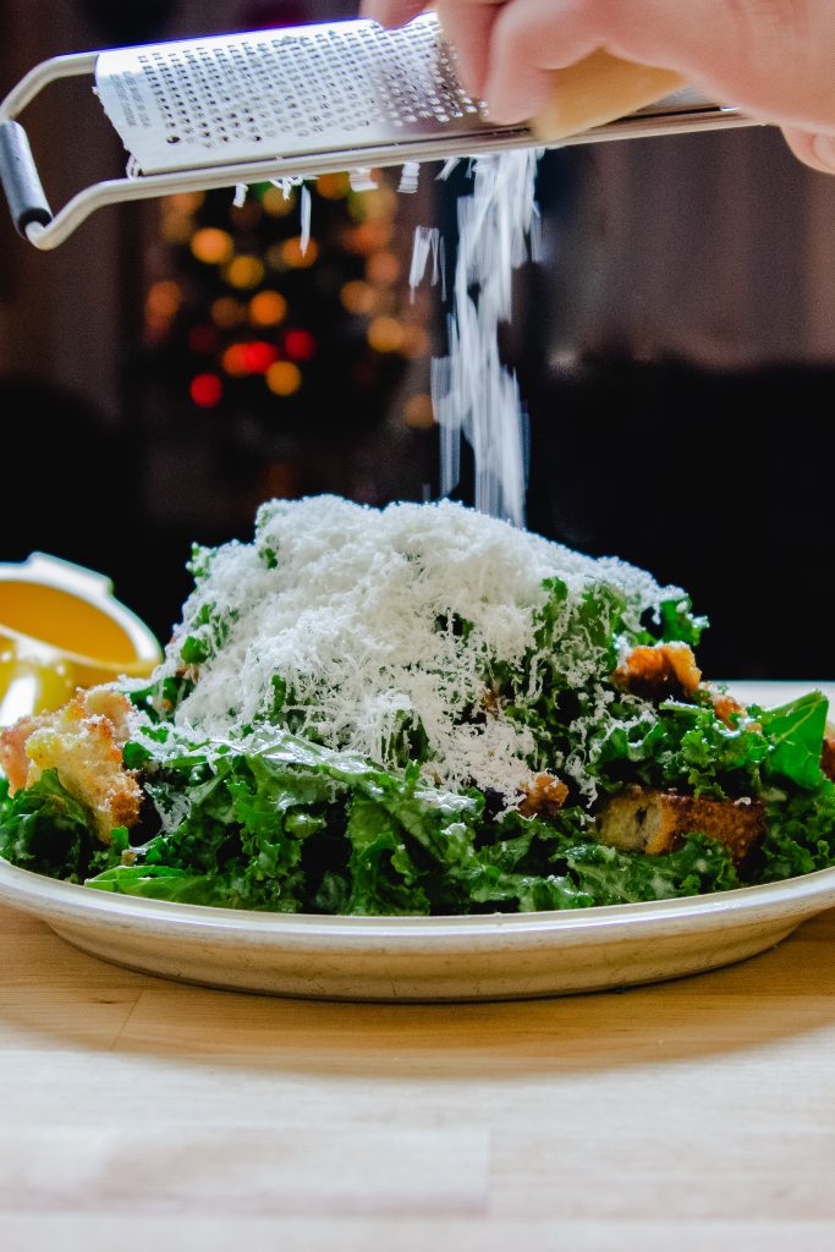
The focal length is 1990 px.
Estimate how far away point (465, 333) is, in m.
0.69
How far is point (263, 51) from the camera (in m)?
0.59
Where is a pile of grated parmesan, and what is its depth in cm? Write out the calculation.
Position in the image: (383, 627)
Endpoints: (172, 635), (673, 593)
Size in the image = sqrt((673 - 172)^2 + (635 - 593)^2) = 503 px
True size: about 14.6 cm
Depth = focal length * true size / size in the image = 1990 * 14.6 / 503 = 57.8 cm
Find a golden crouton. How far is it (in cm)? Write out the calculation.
Position in the image: (677, 821)
Endpoints: (598, 819), (764, 824)
Size in the image = sqrt((764 - 598)^2 + (824 - 819)^2) = 166 px
True size: about 4.5 cm
Depth = focal length * true size / size in the image = 1990 * 4.5 / 166 = 53.9 cm
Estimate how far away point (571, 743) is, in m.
0.57
